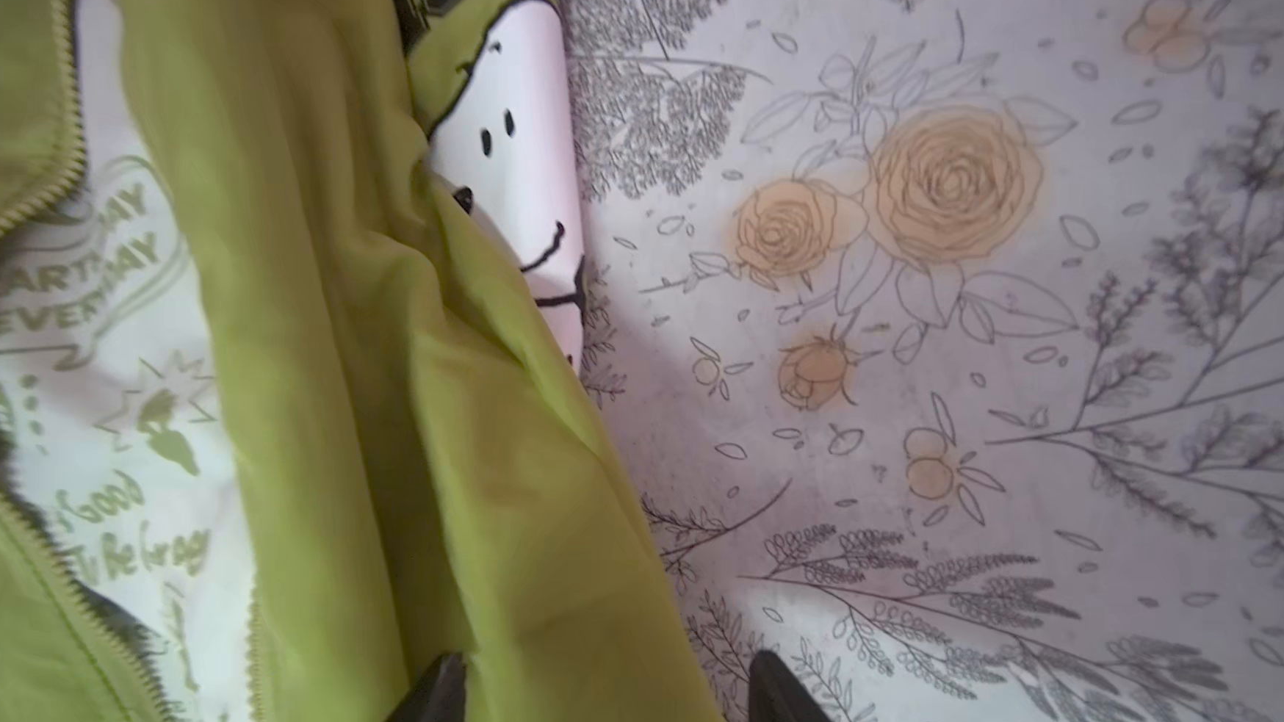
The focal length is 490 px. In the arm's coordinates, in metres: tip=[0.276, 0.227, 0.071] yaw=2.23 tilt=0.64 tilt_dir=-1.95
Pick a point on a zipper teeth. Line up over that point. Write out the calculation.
Zipper teeth: pixel (39, 200)
Spot straight below the gripper: (622, 656)
Gap right in the picture ≈ -0.172 m
Gap up in the picture ≈ 0.112 m
Picture right, in the arm's axes = (cos(yaw), sin(yaw)) = (cos(2.23), sin(2.23)) = (-0.612, 0.790)
Picture up, in the arm's axes = (-sin(yaw), cos(yaw)) = (-0.790, -0.612)
Move = gap right × picture right + gap up × picture up = -0.172 × (-0.612, 0.790) + 0.112 × (-0.790, -0.612) = (0.017, -0.204) m
Goal = tip + move = (0.276, 0.227) + (0.017, -0.204) = (0.293, 0.023) m
Distance to move = √(0.017² + (-0.204)²) = 0.205 m
Lined up already (within 0.02 m)? 0.205 ≥ 0.02, so no
